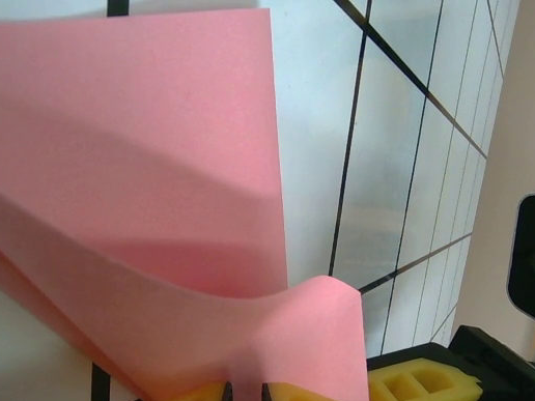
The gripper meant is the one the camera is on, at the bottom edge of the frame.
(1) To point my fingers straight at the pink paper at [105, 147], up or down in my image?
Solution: up
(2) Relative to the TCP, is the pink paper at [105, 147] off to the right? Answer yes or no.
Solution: no
